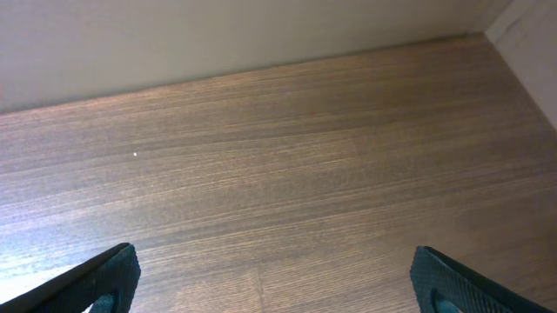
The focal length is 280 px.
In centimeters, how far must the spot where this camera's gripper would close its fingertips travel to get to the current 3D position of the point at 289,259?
25.5

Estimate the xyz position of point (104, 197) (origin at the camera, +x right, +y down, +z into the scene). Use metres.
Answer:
(-0.218, 0.054, 0.355)

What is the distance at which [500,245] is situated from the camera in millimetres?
351

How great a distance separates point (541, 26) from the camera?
417mm

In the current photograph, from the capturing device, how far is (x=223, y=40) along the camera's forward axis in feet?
1.274

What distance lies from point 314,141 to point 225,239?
178 millimetres

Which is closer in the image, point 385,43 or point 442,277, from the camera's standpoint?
point 442,277

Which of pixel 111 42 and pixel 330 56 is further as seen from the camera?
pixel 330 56

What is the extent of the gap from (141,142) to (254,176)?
0.165 m

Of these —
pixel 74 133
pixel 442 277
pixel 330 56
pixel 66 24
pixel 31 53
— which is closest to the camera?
pixel 442 277

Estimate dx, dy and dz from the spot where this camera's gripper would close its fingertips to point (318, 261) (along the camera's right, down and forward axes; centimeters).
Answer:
(5.1, 9.1, 23.9)

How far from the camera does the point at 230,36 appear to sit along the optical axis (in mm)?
387

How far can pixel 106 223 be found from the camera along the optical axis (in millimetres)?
342

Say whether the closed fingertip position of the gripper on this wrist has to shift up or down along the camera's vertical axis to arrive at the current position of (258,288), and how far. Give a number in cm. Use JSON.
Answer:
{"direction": "down", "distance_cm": 11.6}

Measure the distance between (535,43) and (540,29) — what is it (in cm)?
2.1

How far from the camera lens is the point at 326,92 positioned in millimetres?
438

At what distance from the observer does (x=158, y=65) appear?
1.313ft

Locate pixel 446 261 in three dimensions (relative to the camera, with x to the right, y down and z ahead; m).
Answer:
(0.048, 0.030, 0.079)

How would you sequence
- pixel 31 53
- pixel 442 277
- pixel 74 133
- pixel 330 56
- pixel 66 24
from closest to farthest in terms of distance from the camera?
pixel 442 277, pixel 66 24, pixel 31 53, pixel 74 133, pixel 330 56

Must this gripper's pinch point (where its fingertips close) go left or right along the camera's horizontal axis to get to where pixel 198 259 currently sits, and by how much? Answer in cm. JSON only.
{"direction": "left", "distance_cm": 9.0}

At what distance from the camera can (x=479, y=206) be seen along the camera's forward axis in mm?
371

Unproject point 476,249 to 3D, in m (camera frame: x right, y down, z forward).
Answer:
(0.250, 0.117, 0.348)

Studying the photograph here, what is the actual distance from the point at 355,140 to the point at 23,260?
1.432ft

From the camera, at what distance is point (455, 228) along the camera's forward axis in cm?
35.8

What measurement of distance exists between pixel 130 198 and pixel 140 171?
37 mm

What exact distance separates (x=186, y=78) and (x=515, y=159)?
50.1 cm
